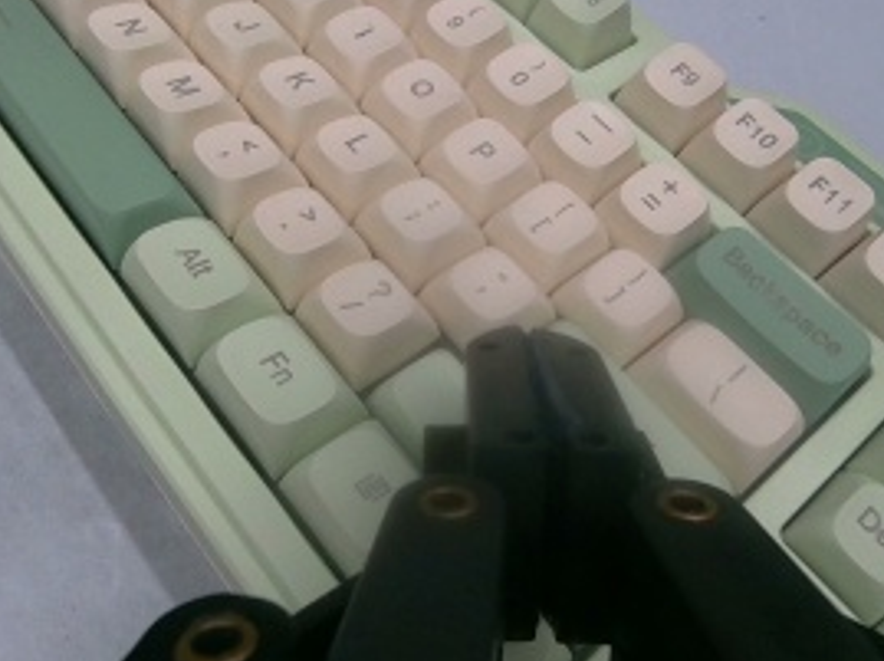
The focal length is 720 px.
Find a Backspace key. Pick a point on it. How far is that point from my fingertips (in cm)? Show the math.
Where the fingertips would meet: at (521, 412), depth ≈ 11.2 cm
Backspace key: at (770, 314), depth ≈ 12.3 cm
Forward = object depth − fingertip depth = 12.3 − 11.2 = 1.1 cm
Right of the fingertips ≈ 4.4 cm
Down from the fingertips ≈ -1.6 cm
Straight-line distance = √(forward² + right² + down²) = √(1.1² + 4.4² + (-1.6)²) = 4.8 cm
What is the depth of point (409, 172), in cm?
13.1
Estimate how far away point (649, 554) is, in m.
0.068
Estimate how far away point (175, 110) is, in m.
0.127
